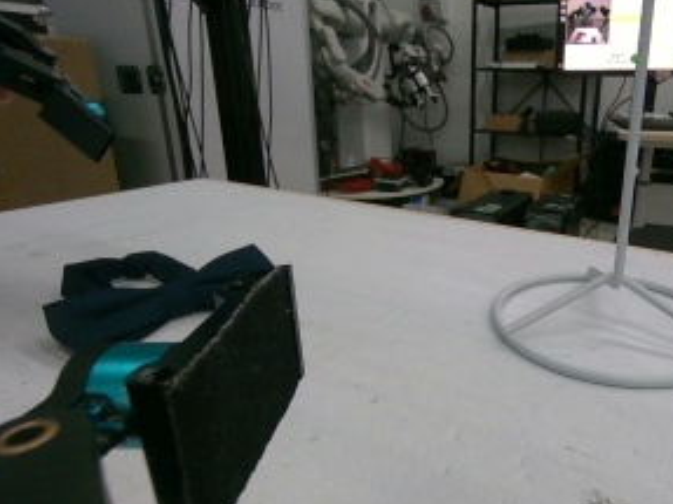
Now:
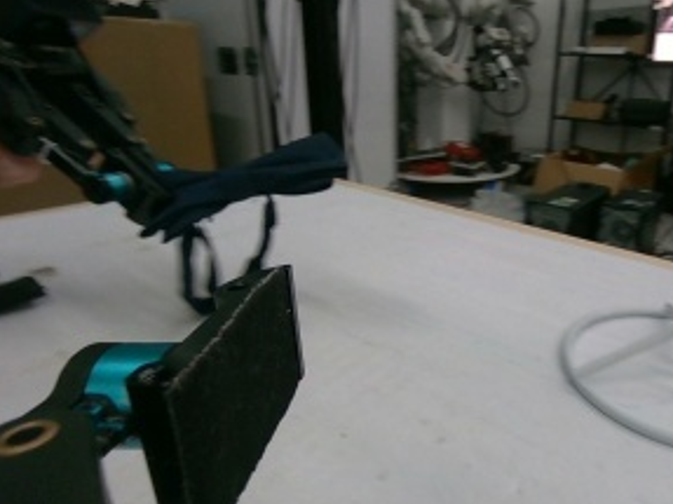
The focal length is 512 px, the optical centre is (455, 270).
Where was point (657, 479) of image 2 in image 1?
[591, 413]
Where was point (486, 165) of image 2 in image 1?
[410, 179]
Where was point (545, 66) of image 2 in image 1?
[461, 82]
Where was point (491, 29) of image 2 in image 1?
[406, 46]
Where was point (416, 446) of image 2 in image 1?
[349, 408]
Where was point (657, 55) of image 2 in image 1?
[567, 64]
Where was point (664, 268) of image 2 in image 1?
[586, 242]
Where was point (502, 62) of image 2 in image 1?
[420, 78]
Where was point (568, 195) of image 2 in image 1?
[493, 202]
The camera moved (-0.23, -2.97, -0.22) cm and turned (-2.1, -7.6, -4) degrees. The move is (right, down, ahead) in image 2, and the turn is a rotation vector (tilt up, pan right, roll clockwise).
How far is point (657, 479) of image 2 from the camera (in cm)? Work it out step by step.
In image 1: (591, 413)
Lens distortion: small
With the camera's turn undone = (591, 413) rotated by (2.1, 7.6, 4) degrees = (655, 411)
Parallax in y = 411 - 479 = -68 px
Pixels from centre = 411 - 270 = 141 px
Depth = (focal length · move down - pixels from centre · move ahead) / parallax = (512 · (-2.97) - 141 · (-0.22)) / (-68) = (-1520.64 - (-31.02)) / (-68) = -1489.62 / (-68) = 21.9 cm
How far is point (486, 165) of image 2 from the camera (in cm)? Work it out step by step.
In image 1: (410, 179)
Lens distortion: small
With the camera's turn undone = (410, 179) rotated by (2.1, 7.6, 4) degrees = (485, 159)
Parallax in y = 159 - 165 = -6 px, too small to triangulate
Depth ≈ 312.5 cm
